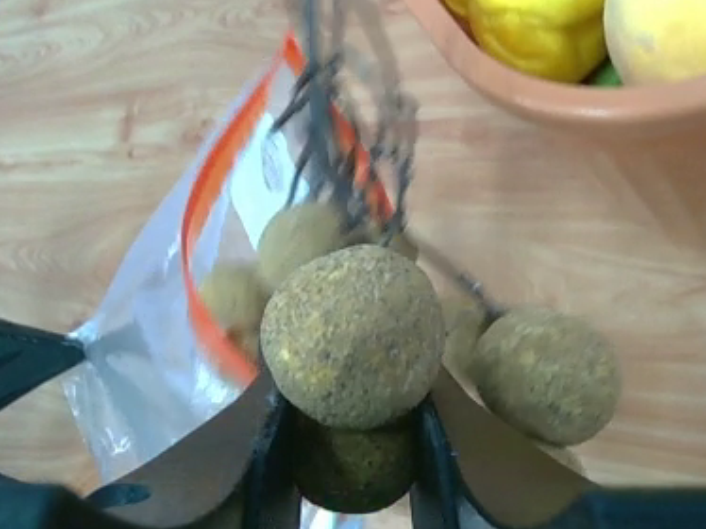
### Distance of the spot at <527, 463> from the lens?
8.7cm.

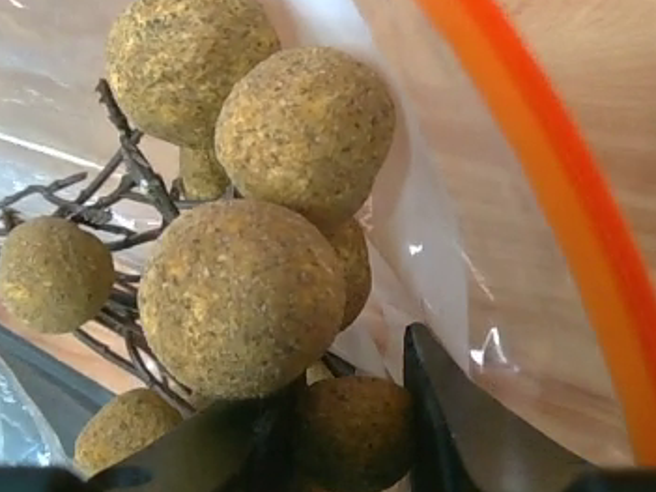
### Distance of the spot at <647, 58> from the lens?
17.4cm.

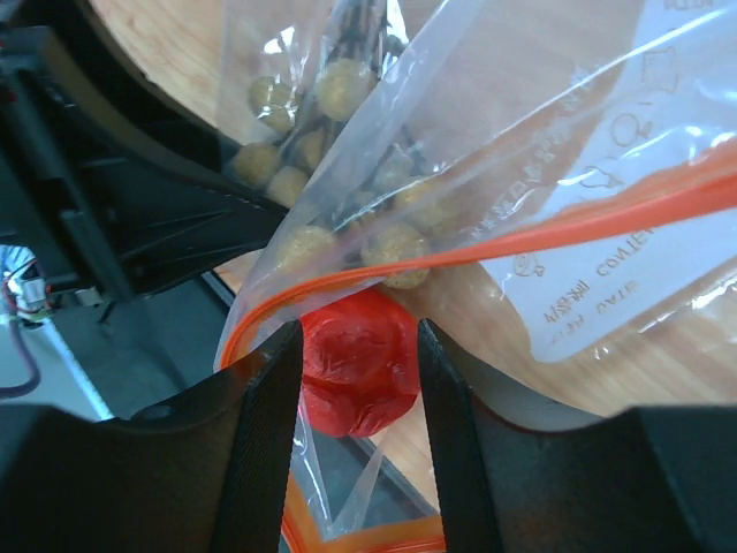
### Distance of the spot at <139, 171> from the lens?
15.6cm.

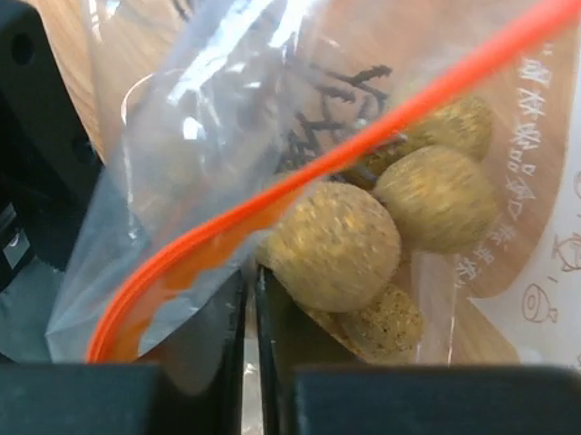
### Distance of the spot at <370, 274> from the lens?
11.6cm.

